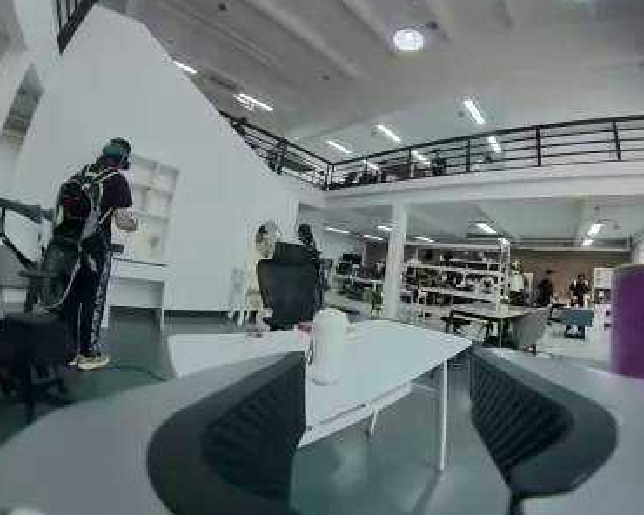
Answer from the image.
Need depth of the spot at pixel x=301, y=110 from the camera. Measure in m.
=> About 8.449 meters
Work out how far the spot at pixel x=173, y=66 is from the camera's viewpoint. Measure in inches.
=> About 117.3 inches
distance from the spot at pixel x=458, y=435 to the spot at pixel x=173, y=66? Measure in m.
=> About 5.016 meters
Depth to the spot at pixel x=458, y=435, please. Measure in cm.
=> About 142.1 centimeters
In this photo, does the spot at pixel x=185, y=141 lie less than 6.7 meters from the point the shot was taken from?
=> Yes
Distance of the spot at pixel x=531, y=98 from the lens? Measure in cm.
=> About 326.4 centimeters
